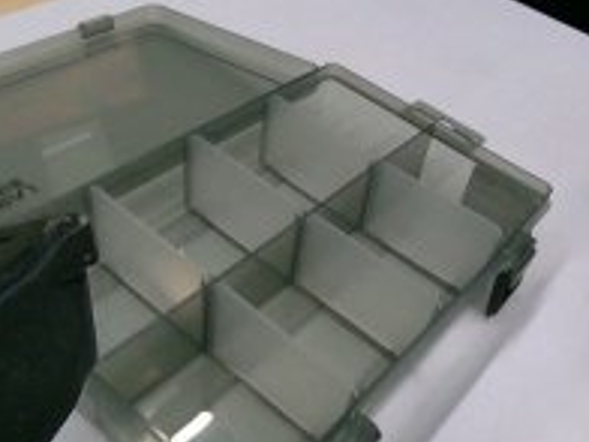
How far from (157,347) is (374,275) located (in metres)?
0.08

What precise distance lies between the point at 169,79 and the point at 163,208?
0.10 metres

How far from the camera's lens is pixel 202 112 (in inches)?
13.77

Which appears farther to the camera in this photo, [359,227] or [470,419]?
[359,227]

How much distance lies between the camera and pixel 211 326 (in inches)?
9.21

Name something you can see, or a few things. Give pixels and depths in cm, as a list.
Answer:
- box (332,284): 26.0 cm

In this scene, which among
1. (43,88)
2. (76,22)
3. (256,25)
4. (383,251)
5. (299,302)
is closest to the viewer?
(299,302)

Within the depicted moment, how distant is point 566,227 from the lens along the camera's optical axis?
32.6 cm

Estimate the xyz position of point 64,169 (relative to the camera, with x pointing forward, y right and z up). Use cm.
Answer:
(30.6, -10.2, 2.3)

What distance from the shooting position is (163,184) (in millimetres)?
311

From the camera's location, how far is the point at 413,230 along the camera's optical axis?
11.19 inches

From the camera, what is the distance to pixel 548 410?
244 millimetres

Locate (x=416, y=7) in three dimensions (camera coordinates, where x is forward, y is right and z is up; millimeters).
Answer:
(491, 93, 162)

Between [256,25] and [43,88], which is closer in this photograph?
[43,88]

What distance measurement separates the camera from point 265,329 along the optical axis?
8.32 inches

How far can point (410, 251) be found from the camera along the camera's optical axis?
292 millimetres

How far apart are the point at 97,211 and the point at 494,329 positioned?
16.7 cm

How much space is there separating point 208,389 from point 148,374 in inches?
0.92
